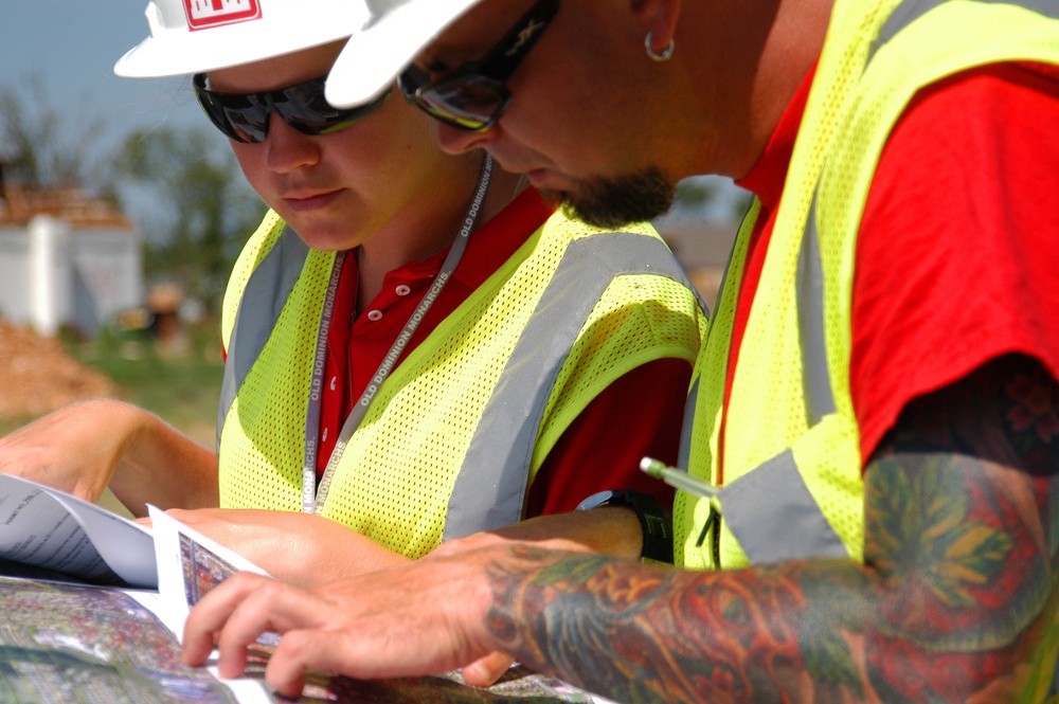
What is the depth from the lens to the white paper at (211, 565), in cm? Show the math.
Opposite edges: (148, 506), (268, 576)
True span across the view ≈ 19.3 cm
Span in the image = sqrt((268 - 148)^2 + (576 - 506)^2) = 139 px
Focal length ≈ 1210 px
Distance from the camera = focal length * true span / span in the image = 1210 * 19.3 / 139 = 168.0 cm
